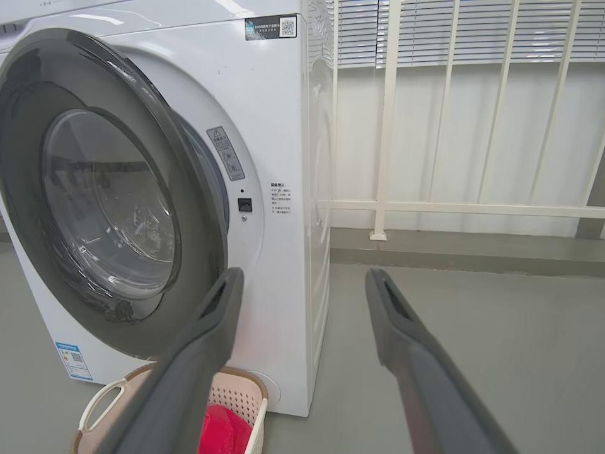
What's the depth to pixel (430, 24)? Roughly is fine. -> 108 cm
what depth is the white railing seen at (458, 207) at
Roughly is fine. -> 126 cm
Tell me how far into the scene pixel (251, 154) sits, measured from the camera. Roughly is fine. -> 44 cm
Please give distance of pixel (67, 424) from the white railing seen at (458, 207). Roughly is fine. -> 138 cm
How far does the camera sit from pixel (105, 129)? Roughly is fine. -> 47 cm
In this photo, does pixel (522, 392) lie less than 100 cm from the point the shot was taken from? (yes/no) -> yes
